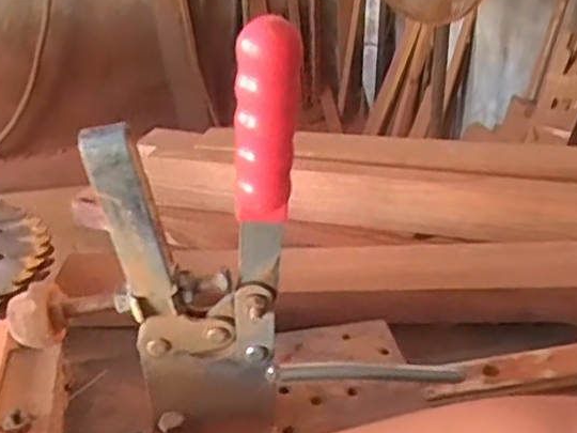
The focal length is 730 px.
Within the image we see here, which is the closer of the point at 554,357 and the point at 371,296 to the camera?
the point at 554,357

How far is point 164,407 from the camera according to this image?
40.5 cm

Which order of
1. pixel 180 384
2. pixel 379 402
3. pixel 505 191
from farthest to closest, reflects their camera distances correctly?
1. pixel 505 191
2. pixel 379 402
3. pixel 180 384

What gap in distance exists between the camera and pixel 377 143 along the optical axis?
28.55 inches

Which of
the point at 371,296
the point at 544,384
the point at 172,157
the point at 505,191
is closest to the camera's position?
the point at 544,384

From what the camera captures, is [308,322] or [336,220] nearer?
[308,322]

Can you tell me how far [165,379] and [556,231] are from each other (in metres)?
0.389

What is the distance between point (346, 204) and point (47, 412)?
0.356 metres

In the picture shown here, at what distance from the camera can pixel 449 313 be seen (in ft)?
1.840

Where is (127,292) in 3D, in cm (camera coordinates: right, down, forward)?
(-7.8, 3.7, 35.2)

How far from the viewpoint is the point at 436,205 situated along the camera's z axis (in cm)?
66.5

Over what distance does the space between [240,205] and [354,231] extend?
14.15 inches

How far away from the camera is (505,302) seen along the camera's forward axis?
1.796ft

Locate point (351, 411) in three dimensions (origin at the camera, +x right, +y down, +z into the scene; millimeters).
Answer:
(38, 119, 440)

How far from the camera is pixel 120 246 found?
339 mm

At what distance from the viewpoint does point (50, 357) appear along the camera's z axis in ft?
1.472

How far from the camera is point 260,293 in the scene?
0.362 meters

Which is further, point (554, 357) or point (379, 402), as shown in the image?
point (554, 357)

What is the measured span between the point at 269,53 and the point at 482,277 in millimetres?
313

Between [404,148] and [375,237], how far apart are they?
0.103 meters

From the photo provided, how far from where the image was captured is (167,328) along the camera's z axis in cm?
37.0

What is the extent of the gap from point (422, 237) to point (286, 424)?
301mm

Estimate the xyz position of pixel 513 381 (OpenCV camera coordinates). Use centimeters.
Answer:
(15.2, 11.1, 48.6)
